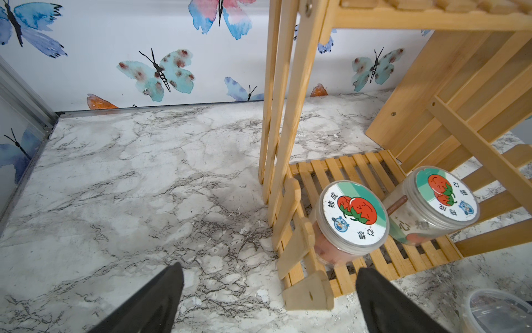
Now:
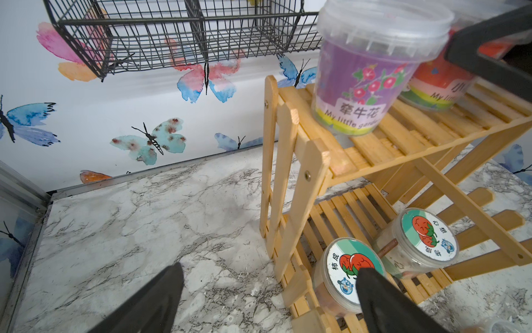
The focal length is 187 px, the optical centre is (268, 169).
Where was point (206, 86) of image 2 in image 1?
[220, 14]
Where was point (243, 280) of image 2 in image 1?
[233, 219]
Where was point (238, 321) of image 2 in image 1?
[223, 254]
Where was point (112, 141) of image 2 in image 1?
[119, 65]
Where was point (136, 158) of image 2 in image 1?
[142, 91]
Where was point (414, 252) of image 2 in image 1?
[425, 208]
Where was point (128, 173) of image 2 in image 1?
[134, 106]
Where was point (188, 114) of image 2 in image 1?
[198, 47]
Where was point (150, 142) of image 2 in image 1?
[157, 74]
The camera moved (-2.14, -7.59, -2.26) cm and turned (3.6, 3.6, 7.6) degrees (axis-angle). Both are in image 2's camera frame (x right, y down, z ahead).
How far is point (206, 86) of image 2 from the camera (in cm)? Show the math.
In image 1: (220, 14)
Lens distortion: small, but non-square pixels can throw off triangulation
Estimated depth ≈ 39.0 cm
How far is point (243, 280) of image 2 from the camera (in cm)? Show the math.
In image 1: (233, 219)
Lens distortion: small, but non-square pixels can throw off triangulation
Estimated depth ≈ 32.4 cm
